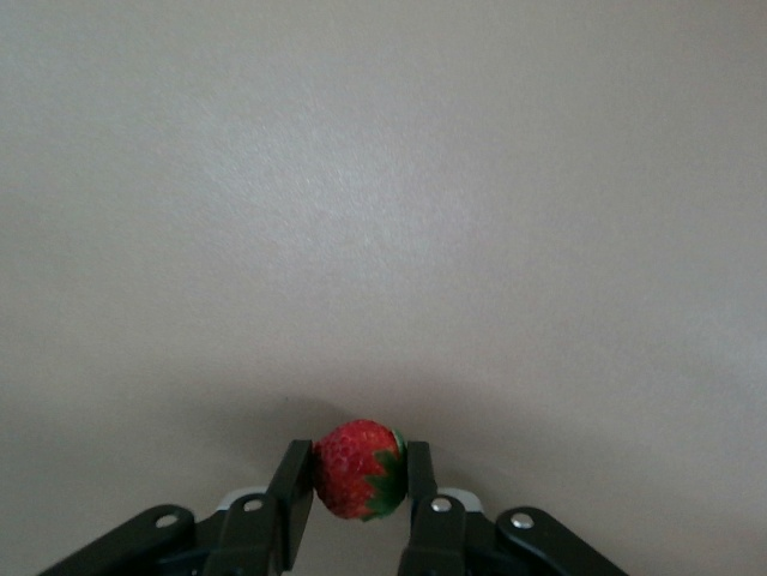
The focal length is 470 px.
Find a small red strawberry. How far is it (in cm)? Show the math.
Pixel: (361, 465)
Opposite edges: (360, 420), (360, 517)
Span in pixels = 517 - 420 = 97 px
True span ≈ 3.0 cm
Distance from the camera = focal length * true span / span in pixels = 470 * 3.0 / 97 = 14.5 cm
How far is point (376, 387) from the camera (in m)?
0.18
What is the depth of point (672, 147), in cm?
18.3
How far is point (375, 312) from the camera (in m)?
0.18
